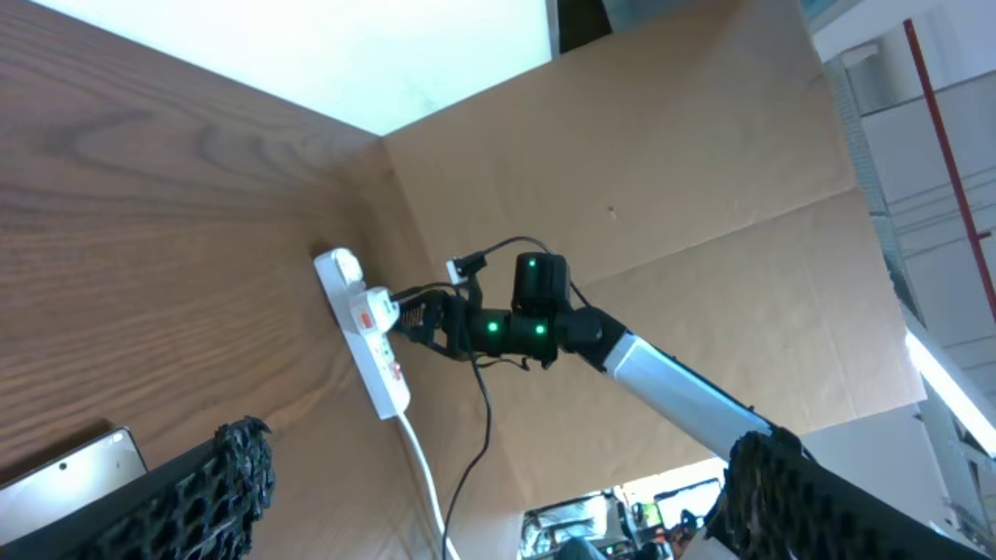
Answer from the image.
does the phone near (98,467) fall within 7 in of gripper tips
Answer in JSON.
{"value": false}
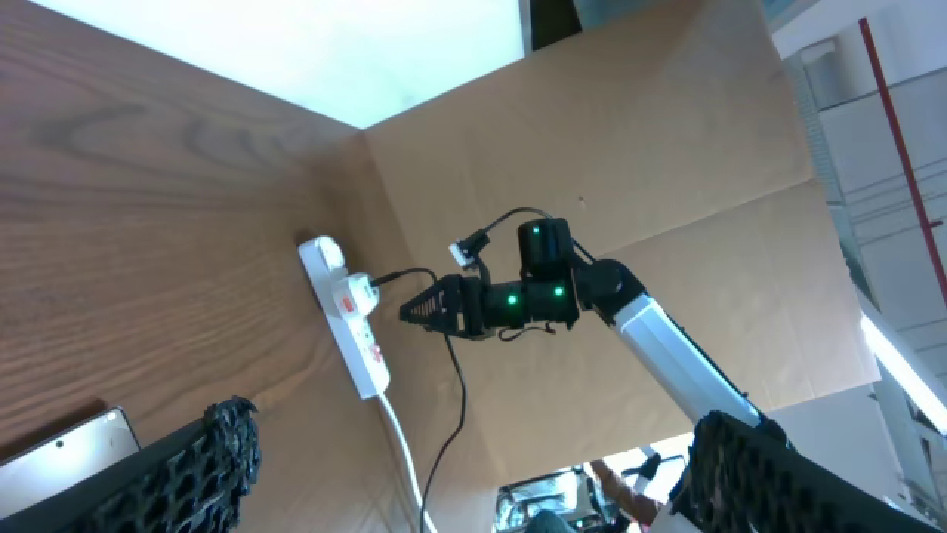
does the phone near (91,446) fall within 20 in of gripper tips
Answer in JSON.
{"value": true}
